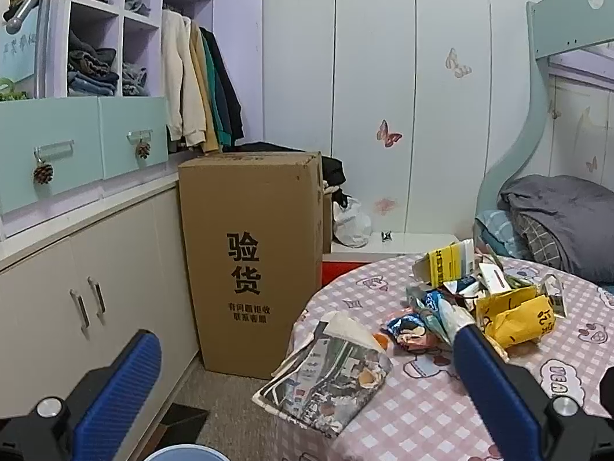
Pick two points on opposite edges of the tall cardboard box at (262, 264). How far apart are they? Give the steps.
Real span ≈ 46.0 cm
Opposite edges: (189, 269), (320, 261)
Apparent span = √((320 − 189)² + (269 − 261)²) = 131 px
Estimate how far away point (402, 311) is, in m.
0.476
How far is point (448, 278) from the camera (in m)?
0.488
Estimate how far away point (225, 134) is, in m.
1.314
